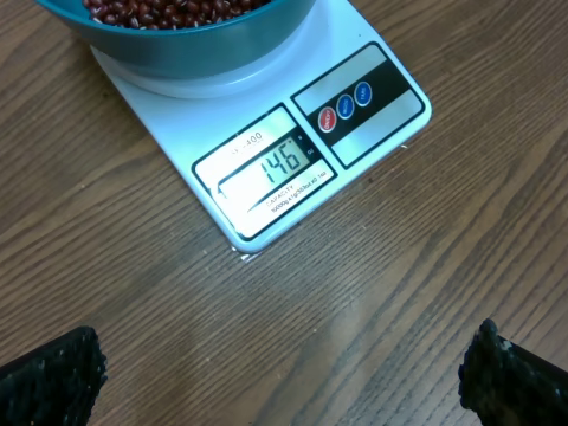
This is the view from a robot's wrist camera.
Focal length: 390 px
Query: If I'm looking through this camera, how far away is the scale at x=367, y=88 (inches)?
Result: Looking through the camera, the scale at x=367, y=88 is about 9.3 inches away.
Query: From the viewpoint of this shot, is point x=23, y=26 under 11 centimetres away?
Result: no
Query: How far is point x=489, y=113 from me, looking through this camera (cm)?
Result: From where the picture was taken, point x=489, y=113 is about 25.6 centimetres away.
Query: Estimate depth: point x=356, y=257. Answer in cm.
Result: Point x=356, y=257 sits 23.3 centimetres from the camera.
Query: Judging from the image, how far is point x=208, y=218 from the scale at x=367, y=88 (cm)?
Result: The estimated distance from the scale at x=367, y=88 to point x=208, y=218 is 12.7 centimetres.
